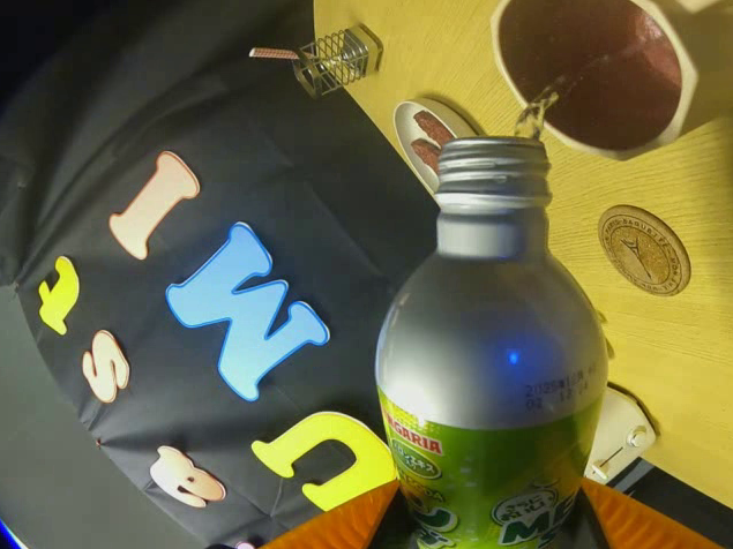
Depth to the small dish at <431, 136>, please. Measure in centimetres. ~46.2 cm.
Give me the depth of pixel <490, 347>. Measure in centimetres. ~7.3 cm.
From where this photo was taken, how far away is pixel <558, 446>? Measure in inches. ~2.9 in.
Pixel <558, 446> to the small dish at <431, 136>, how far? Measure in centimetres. ~46.6 cm.
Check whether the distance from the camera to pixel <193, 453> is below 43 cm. Nope.
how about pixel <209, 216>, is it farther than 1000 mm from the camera Nope.
